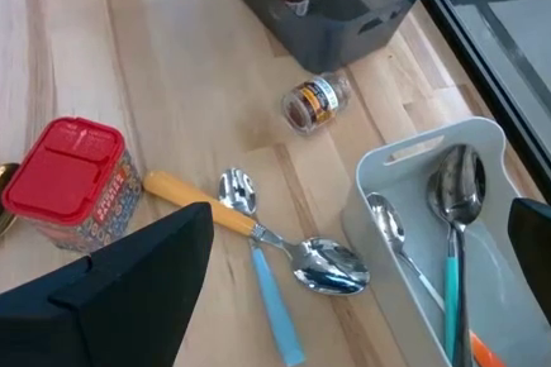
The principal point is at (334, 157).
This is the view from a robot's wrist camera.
Query: Suppose the fingertips of the gripper sit at the origin. Along the camera axes, x right, y down, z forward, where is the small jar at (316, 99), in millimetres?
Result: (-25, -65, 248)
